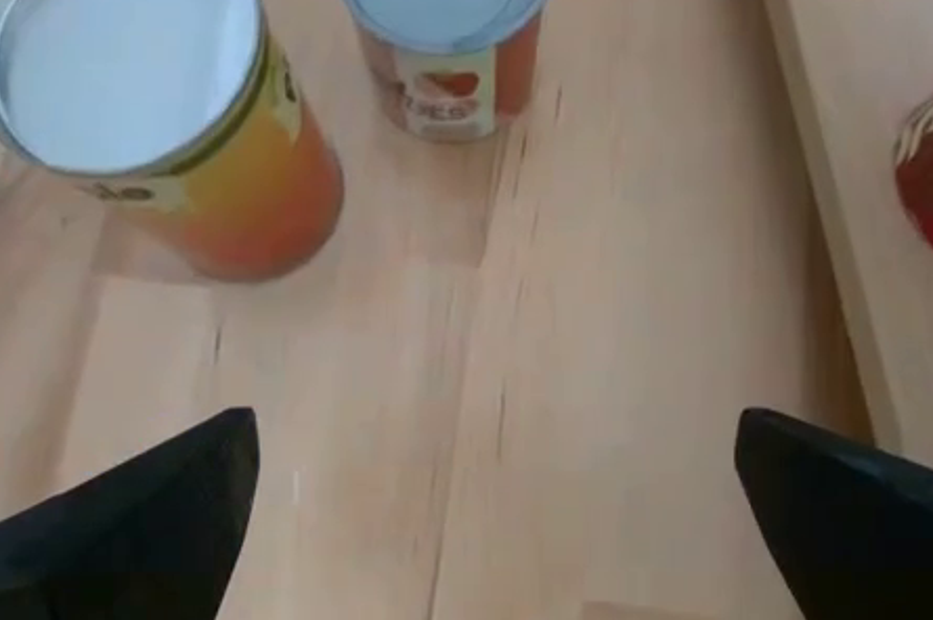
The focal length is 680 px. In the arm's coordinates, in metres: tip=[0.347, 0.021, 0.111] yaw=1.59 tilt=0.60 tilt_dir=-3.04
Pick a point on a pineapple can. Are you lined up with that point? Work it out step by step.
Pineapple can: pixel (156, 105)
Spot straight below the gripper: (495, 458)
Offset right in the picture ≈ -0.076 m
Offset up in the picture ≈ 0.072 m
Picture right, in the arm's axes = (cos(yaw), sin(yaw)) = (cos(1.59), sin(1.59)) = (-0.019, 1.000)
Picture up, in the arm's axes = (-sin(yaw), cos(yaw)) = (-1.000, -0.019)
Move = offset right × picture right + offset up × picture up = -0.076 × (-0.019, 1.000) + 0.072 × (-1.000, -0.019) = (-0.071, -0.077) m
Goal = tip + move = (0.347, 0.021) + (-0.071, -0.077) = (0.276, -0.056) m
Length of the move = √((-0.071)² + (-0.077)²) = 0.105 m
Lined up (within 0.02 m)? 0.105 ≥ 0.02, so no
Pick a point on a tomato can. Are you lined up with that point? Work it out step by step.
Tomato can: pixel (449, 19)
Spot straight below the gripper: (495, 458)
Offset right in the picture ≈ -0.013 m
Offset up in the picture ≈ 0.125 m
Picture right, in the arm's axes = (cos(yaw), sin(yaw)) = (cos(1.59), sin(1.59)) = (-0.019, 1.000)
Picture up, in the arm's axes = (-sin(yaw), cos(yaw)) = (-1.000, -0.019)
Move = offset right × picture right + offset up × picture up = -0.013 × (-0.019, 1.000) + 0.125 × (-1.000, -0.019) = (-0.125, -0.015) m
Goal = tip + move = (0.347, 0.021) + (-0.125, -0.015) = (0.222, 0.006) m
Length of the move = √((-0.125)² + (-0.015)²) = 0.126 m
Lined up (within 0.02 m)? 0.126 ≥ 0.02, so no
